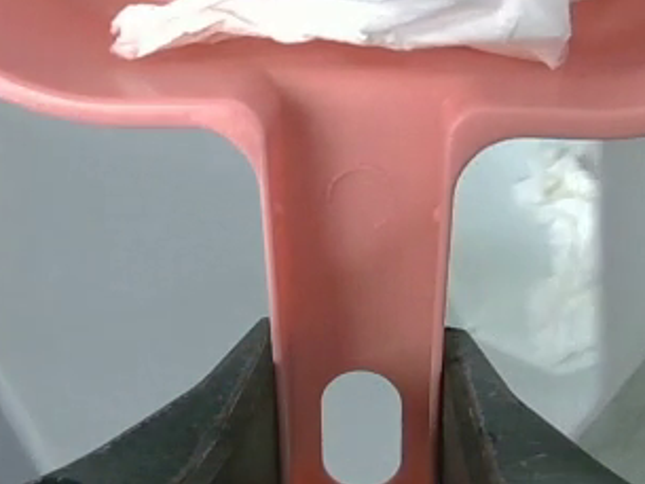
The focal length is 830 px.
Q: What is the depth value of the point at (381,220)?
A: That's 11.3cm.
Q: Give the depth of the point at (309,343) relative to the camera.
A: 12.0cm from the camera.
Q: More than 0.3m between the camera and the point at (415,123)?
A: no
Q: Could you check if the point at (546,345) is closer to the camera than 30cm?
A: no
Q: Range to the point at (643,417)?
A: 43.9cm from the camera.
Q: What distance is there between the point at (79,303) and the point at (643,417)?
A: ~30.3cm
